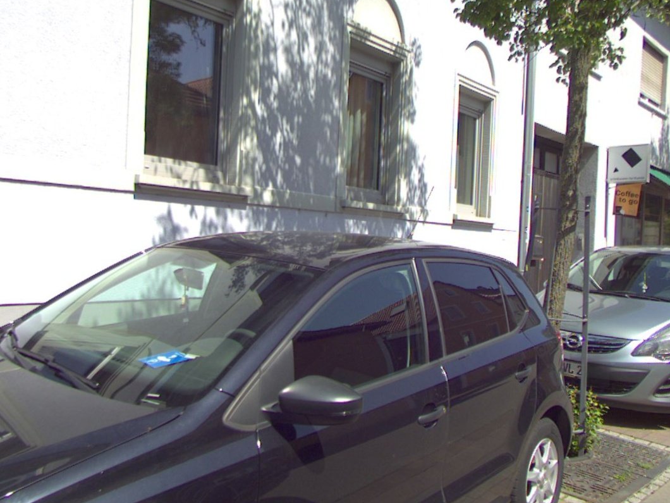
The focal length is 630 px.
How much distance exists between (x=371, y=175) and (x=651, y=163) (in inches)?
289

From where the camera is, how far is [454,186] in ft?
28.1

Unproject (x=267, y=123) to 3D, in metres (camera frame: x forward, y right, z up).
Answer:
(5.83, -0.64, 1.15)

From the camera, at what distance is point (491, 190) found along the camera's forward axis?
31.3ft

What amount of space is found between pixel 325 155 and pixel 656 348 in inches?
133

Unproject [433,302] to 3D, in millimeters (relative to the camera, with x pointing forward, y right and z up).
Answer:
(3423, 515, -258)

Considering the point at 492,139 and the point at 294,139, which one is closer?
the point at 294,139

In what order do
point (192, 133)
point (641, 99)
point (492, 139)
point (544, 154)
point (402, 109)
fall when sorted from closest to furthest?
point (192, 133) < point (402, 109) < point (492, 139) < point (544, 154) < point (641, 99)

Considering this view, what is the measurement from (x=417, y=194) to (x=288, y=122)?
2439 mm

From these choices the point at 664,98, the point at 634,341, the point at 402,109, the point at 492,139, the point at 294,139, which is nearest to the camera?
the point at 634,341

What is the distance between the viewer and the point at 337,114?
6634 millimetres

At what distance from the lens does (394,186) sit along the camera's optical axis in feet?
25.1

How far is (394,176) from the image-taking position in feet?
25.1

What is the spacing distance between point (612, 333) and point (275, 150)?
3.27 metres

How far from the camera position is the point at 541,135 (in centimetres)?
1168

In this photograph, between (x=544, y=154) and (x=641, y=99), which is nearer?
(x=544, y=154)

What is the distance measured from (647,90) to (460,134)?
808 cm

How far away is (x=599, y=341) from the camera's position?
555cm

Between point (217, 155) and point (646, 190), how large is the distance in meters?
9.92

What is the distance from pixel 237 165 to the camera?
563 centimetres

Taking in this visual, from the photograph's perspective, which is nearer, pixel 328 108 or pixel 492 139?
pixel 328 108

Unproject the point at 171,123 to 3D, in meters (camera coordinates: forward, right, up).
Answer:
(6.66, -1.78, 1.33)

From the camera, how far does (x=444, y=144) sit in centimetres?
837
